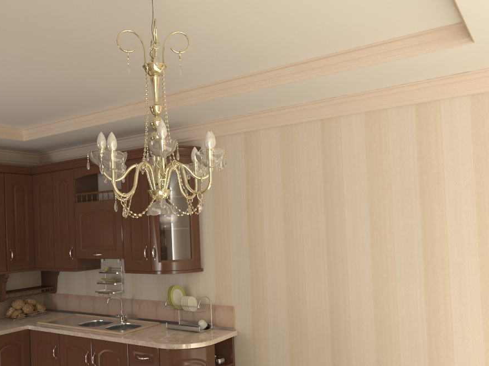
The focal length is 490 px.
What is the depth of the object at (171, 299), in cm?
403.6
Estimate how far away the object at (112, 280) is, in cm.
452.3
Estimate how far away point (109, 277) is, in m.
4.50
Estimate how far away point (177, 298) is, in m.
3.99
